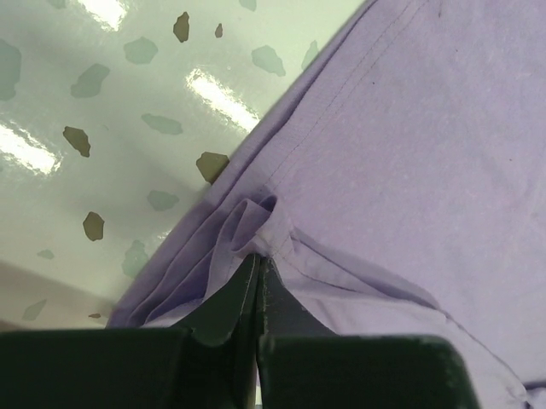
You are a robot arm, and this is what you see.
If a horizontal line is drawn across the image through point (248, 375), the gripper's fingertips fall above it.
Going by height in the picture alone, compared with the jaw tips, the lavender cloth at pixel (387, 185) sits higher.
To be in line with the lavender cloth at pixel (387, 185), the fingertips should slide 72mm to the right.
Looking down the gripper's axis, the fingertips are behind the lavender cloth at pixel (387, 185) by 57mm.
